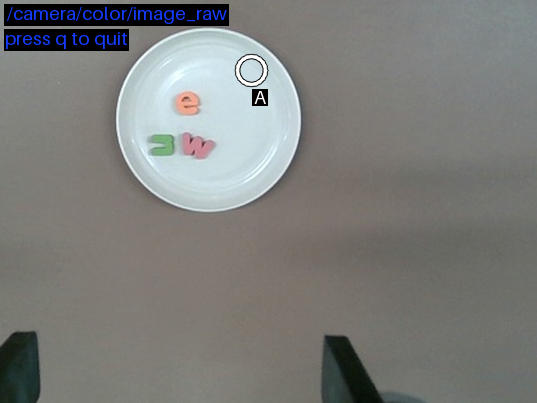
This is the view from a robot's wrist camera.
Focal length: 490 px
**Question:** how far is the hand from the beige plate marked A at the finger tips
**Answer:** 40.0 centimeters from the fingertips.

